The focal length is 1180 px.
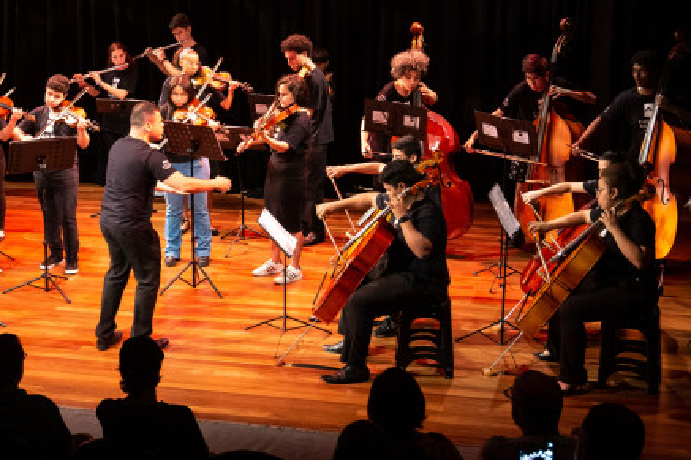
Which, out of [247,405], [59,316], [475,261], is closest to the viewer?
[247,405]

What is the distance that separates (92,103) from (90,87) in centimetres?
27

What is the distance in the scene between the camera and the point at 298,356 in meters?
7.48

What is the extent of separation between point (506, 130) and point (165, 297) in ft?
9.07

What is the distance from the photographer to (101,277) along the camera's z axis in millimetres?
9274

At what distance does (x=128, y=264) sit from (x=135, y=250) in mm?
191

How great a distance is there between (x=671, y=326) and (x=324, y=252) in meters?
3.17

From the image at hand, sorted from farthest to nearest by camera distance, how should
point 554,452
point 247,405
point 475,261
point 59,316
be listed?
point 475,261
point 59,316
point 247,405
point 554,452

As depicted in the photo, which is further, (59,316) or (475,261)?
(475,261)

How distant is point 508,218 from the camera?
272 inches

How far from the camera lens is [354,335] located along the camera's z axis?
6.98 m

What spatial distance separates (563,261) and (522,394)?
295 centimetres

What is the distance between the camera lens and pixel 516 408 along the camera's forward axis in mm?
4119

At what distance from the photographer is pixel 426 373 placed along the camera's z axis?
722 cm

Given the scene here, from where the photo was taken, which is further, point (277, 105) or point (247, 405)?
point (277, 105)

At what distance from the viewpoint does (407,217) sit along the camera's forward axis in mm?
6853

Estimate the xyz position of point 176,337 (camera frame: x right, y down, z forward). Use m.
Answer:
(-1.12, 0.72, 7.80)

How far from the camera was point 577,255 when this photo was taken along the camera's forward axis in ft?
22.3

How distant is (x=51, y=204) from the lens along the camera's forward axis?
9.00 meters

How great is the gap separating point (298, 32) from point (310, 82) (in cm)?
289

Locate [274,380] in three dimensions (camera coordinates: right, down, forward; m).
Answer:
(-0.43, 0.89, 7.04)

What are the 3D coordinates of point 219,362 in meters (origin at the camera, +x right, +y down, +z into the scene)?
(-0.79, 0.83, 7.33)
